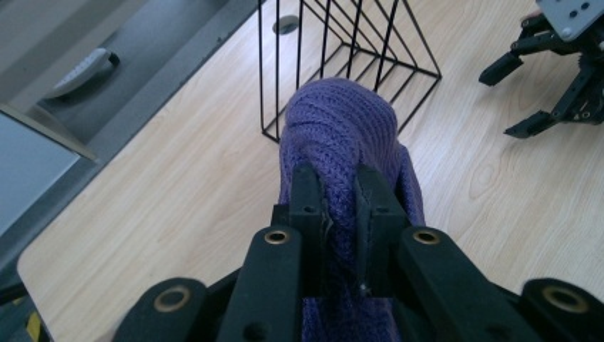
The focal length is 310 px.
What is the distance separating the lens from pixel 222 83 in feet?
1.65

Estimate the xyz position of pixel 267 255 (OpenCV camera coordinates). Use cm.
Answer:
(-0.7, 1.8, 6.4)

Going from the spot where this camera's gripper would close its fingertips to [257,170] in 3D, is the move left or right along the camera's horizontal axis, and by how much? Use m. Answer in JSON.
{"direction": "left", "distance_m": 0.069}

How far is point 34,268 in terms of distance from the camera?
42.7 cm

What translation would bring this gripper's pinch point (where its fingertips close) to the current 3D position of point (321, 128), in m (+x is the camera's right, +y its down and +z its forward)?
(-0.002, -0.023, 0.004)

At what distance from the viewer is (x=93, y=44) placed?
1192 millimetres

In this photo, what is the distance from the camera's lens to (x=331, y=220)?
0.09 metres

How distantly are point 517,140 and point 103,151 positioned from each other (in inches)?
60.25

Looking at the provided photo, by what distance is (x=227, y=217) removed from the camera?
0.39 metres

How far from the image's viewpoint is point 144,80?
60.25 inches

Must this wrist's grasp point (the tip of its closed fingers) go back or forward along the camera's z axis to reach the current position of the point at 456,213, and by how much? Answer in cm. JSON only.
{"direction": "forward", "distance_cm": 20.5}

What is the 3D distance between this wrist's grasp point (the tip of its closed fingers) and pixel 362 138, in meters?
0.03

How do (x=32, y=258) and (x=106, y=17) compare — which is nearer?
(x=32, y=258)

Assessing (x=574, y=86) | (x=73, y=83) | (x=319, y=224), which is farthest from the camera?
(x=73, y=83)

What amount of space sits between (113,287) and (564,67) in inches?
23.76

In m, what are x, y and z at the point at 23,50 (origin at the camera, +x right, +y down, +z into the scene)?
(-0.945, -0.410, 1.042)

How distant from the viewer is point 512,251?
290 mm

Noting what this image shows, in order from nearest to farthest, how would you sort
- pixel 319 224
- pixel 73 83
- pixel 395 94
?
pixel 319 224 < pixel 395 94 < pixel 73 83

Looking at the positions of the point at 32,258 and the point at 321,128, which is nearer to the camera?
the point at 321,128

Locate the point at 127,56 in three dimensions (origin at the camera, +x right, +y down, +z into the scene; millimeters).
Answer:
(-952, -627, 1671)

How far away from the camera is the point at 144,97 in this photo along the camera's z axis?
1469 mm

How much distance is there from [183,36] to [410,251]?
6.005 ft

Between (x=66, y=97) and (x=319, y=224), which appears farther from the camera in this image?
(x=66, y=97)

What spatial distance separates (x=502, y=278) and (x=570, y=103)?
0.17 meters

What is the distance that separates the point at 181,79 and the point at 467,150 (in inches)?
55.38

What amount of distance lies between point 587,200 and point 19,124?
1.52 metres

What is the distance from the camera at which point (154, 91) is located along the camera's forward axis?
1.47m
